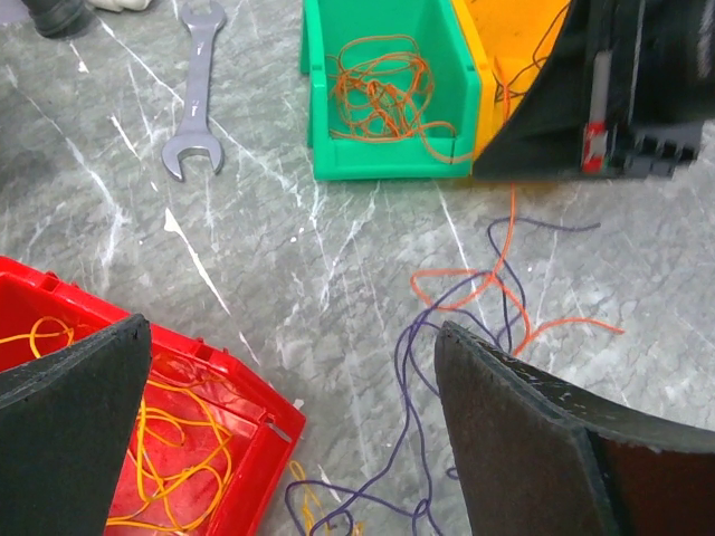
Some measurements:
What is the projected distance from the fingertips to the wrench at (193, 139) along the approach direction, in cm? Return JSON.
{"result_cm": 24.7}
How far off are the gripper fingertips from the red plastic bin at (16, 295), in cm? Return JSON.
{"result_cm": 18.2}
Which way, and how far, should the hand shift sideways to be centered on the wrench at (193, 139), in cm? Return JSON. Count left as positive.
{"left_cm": 9.3}
